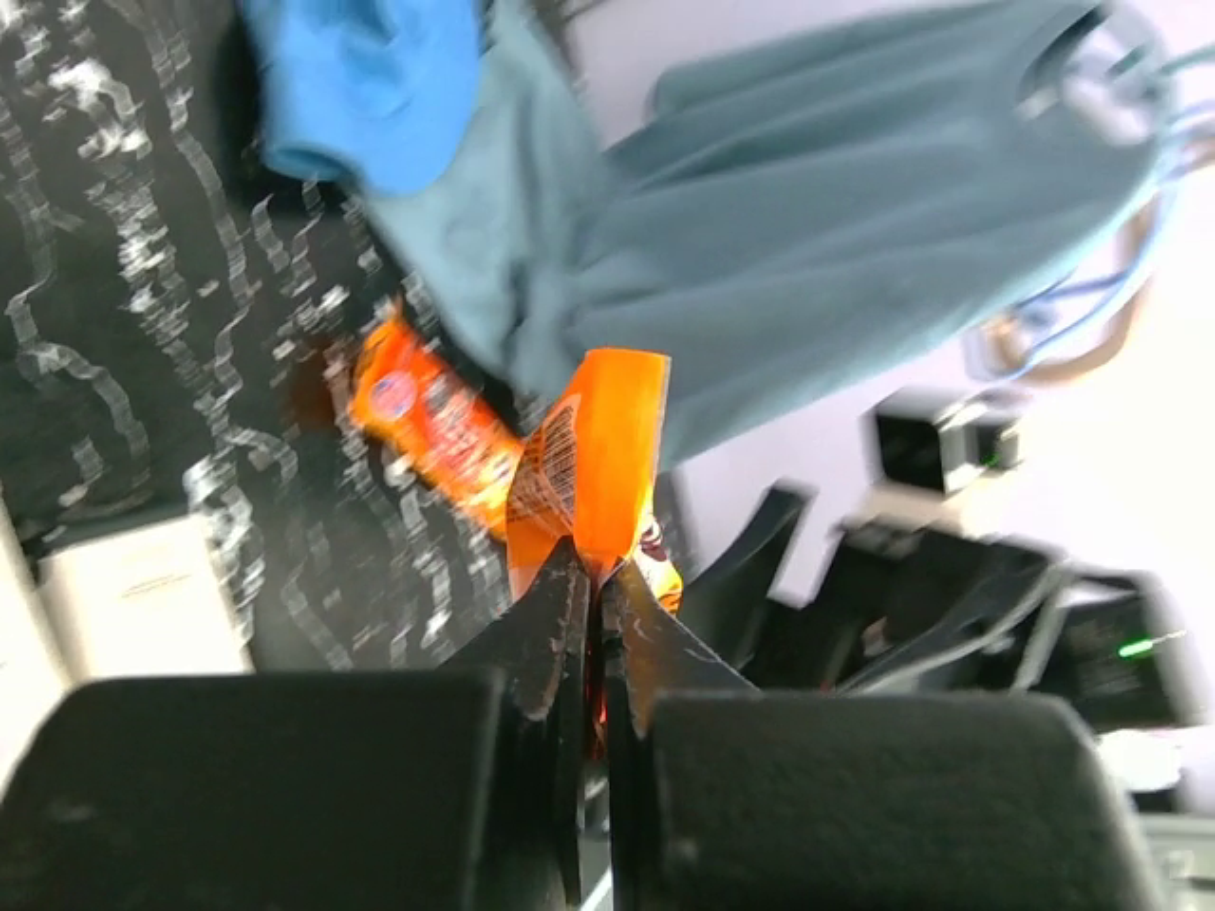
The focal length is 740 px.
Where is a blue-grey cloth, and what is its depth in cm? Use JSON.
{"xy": [841, 194], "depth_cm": 54.8}
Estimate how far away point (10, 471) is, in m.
0.283
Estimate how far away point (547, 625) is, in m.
0.098
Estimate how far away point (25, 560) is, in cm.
26.1
